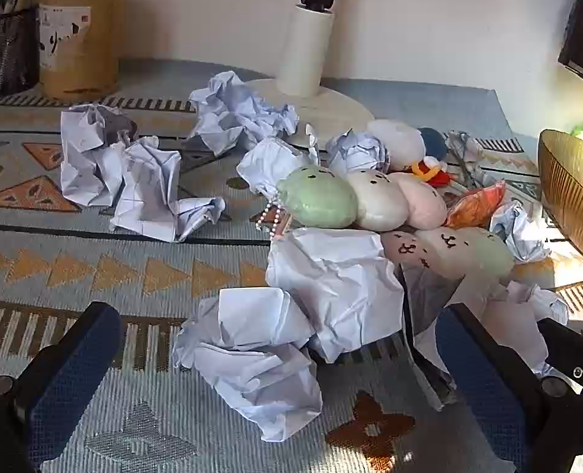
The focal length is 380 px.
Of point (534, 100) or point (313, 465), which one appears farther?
point (534, 100)

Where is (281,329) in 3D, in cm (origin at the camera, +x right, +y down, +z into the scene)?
(-0.4, 3.3, 13.2)

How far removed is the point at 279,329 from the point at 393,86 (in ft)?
1.46

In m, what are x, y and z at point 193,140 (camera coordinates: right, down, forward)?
(-0.084, -0.081, 0.309)

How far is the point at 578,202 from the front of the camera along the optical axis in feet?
0.86

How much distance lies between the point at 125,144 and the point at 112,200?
37 millimetres

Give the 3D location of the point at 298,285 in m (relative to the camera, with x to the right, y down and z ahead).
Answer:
(0.003, 0.021, 0.157)

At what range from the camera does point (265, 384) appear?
0.429 ft

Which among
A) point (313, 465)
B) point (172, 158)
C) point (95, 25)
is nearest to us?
point (313, 465)

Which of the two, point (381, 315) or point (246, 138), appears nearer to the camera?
point (381, 315)

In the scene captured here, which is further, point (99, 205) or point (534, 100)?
point (534, 100)

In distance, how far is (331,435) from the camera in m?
0.15

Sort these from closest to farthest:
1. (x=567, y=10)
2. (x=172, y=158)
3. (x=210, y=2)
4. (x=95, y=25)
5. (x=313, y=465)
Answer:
1. (x=313, y=465)
2. (x=172, y=158)
3. (x=95, y=25)
4. (x=210, y=2)
5. (x=567, y=10)

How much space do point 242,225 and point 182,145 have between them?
0.11 m

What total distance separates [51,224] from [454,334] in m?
0.22

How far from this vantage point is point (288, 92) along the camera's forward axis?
39.2 centimetres

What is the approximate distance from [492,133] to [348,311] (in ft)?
1.54

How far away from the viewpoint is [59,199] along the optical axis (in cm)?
21.8

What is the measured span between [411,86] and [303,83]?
0.19 meters

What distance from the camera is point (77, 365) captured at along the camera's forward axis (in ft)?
0.26

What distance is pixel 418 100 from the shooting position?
480 mm

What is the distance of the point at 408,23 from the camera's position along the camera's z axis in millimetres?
426

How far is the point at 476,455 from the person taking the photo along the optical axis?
0.480ft
